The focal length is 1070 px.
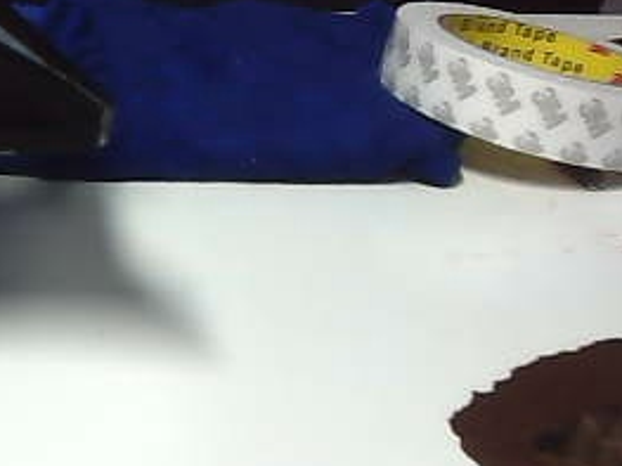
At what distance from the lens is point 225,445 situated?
241 mm

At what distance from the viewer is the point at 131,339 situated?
27.7 centimetres

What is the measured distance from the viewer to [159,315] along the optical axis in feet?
0.94

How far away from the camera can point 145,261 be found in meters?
0.32

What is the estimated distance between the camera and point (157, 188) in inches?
14.29

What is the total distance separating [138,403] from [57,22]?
0.27 m

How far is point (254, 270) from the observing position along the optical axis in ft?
1.04

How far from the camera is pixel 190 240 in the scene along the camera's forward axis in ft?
1.09

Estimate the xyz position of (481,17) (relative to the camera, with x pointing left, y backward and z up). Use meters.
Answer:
(-0.068, -0.467, 0.087)

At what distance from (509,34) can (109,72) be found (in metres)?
0.16

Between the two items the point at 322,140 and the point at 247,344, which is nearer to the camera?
the point at 247,344

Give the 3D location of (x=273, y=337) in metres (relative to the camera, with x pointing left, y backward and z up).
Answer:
(0.010, -0.284, -0.027)

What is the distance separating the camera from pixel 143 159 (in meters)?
0.37

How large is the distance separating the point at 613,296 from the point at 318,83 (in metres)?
0.15

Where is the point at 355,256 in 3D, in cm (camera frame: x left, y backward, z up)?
(-1.3, -33.2, -0.7)

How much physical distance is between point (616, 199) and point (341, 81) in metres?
0.11

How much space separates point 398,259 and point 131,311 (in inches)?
3.46

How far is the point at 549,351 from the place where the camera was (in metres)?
0.29

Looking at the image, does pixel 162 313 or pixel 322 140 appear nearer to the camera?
pixel 162 313

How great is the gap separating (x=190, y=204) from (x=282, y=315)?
0.245 feet
